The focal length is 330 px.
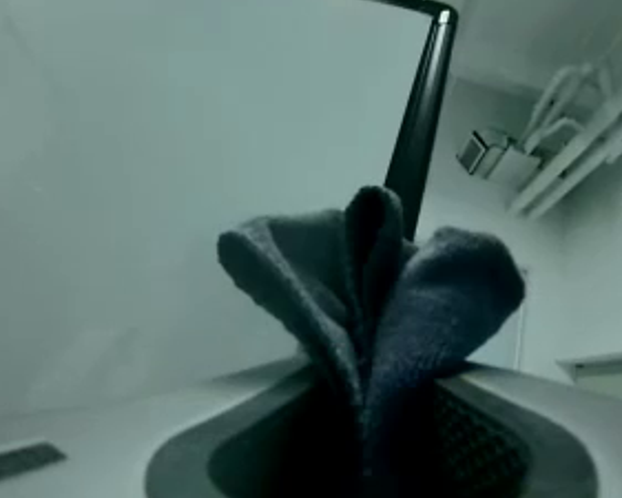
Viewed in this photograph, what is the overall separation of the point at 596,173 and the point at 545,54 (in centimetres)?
94.7

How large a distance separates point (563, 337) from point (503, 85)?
1.960 metres

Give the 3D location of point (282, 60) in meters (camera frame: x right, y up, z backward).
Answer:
(-0.022, 0.120, -0.196)

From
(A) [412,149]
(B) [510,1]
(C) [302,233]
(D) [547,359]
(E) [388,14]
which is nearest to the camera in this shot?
(C) [302,233]

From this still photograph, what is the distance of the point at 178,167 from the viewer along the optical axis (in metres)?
0.175

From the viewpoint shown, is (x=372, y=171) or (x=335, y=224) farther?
(x=372, y=171)

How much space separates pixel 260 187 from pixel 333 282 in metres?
0.089

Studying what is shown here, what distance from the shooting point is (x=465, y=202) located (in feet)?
7.530

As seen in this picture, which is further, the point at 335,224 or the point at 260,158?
the point at 260,158

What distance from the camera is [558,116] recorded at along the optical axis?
1.549m

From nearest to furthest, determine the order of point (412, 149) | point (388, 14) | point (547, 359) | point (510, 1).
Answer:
point (412, 149) → point (388, 14) → point (510, 1) → point (547, 359)

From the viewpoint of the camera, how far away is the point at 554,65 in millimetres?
1783

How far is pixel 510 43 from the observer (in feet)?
5.920

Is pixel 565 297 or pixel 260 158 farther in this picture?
pixel 565 297

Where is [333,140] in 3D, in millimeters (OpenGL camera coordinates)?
(11, 59, -175)

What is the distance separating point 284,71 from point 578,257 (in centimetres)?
241.3

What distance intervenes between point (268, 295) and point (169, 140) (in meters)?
0.137

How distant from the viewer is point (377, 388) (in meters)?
0.090

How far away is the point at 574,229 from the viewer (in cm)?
190.1

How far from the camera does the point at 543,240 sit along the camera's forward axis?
6.879 feet

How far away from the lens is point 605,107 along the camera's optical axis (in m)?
1.142

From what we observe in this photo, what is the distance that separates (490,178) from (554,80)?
3.072 feet

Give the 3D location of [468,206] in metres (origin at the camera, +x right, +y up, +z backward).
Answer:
(1.162, 0.293, -2.285)
